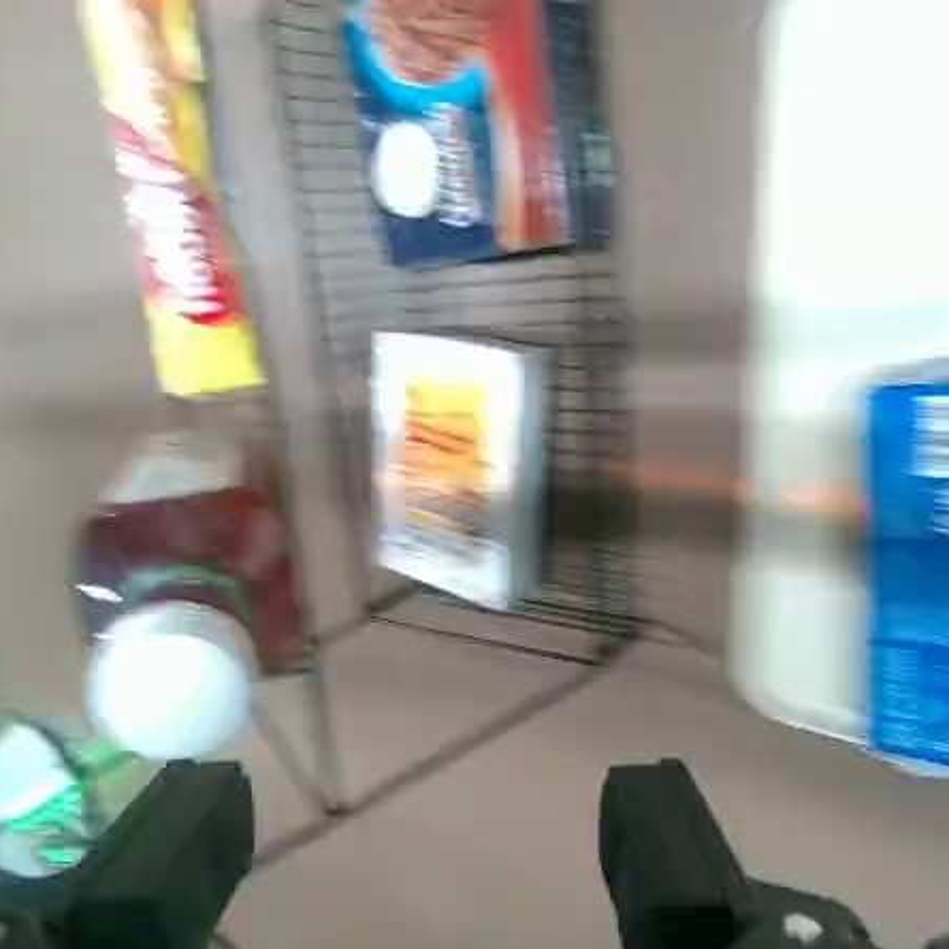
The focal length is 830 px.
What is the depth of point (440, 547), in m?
0.513
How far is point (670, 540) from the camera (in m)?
0.479
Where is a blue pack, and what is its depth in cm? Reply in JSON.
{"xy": [939, 416], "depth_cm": 32.6}
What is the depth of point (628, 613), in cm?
51.0
